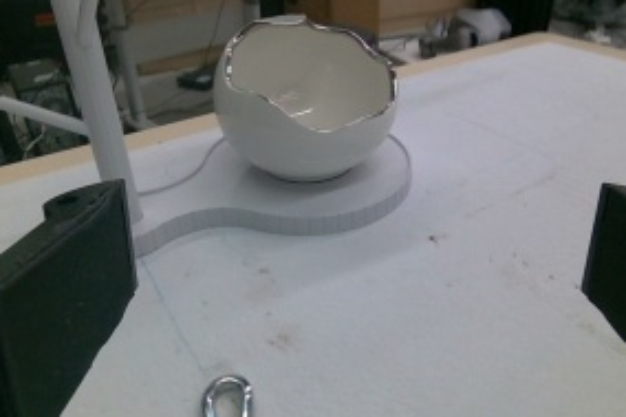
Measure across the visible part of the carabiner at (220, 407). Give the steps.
Physical span ≈ 2.1 cm
Edge pixels: (203, 407), (250, 407)
Apparent span = 250 - 203 = 47 px
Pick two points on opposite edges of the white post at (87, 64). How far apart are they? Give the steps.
Physical span ≈ 1.9 cm
Edge pixels: (71, 69), (105, 59)
Apparent span = sqrt((105 - 71)^2 + (69 - 59)^2) = 35 px
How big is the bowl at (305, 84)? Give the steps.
Physical span ≈ 12.9 cm
Edge pixels: (214, 98), (395, 98)
Apparent span = 395 - 214 = 181 px
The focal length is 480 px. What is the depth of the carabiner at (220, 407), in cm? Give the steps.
Distance = focal length * physical span / apparent span = 480 * 2.1 / 47 = 21.4 cm
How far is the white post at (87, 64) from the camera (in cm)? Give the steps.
Distance = focal length * physical span / apparent span = 480 * 1.9 / 35 = 26.1 cm
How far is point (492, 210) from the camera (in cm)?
34.8
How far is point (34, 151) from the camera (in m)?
1.471
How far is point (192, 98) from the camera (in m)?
2.124
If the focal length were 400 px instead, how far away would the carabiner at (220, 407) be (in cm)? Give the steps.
Distance = focal length * physical span / apparent span = 400 * 2.1 / 47 = 17.9 cm
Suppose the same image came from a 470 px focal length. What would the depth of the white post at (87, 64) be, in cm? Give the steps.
Distance = focal length * physical span / apparent span = 470 * 1.9 / 35 = 25.5 cm
